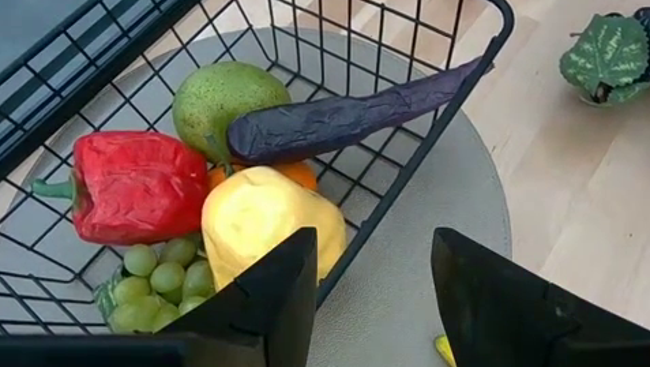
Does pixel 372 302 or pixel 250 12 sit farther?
pixel 250 12

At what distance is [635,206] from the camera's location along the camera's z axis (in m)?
0.30

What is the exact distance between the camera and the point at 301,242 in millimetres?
98

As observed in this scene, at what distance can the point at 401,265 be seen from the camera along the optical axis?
297 mm

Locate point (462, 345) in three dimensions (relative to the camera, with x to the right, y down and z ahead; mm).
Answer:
(26, 31, 83)

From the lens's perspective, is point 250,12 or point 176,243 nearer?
point 176,243

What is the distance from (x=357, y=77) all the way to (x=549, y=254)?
0.669ft

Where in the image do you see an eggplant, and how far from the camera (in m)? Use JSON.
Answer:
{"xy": [354, 118], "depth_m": 0.276}

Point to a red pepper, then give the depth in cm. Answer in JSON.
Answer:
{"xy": [136, 184], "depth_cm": 25.5}

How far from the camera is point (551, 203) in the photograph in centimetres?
30.5

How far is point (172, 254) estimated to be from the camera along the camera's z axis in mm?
266

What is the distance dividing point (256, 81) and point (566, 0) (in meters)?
0.30

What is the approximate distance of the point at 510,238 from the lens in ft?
0.97

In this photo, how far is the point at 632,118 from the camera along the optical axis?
0.33 metres

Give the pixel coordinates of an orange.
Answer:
(297, 173)

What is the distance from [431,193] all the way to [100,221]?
0.707ft

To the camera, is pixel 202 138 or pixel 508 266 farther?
pixel 202 138

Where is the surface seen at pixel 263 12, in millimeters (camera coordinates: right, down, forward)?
(-61, -169, 435)

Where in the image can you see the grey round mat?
(428, 284)

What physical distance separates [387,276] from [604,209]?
156 millimetres

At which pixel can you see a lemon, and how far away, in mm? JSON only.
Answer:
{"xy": [266, 217], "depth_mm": 204}

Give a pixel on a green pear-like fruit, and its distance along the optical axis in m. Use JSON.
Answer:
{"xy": [225, 100], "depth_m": 0.289}

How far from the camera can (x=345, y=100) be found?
0.28 m
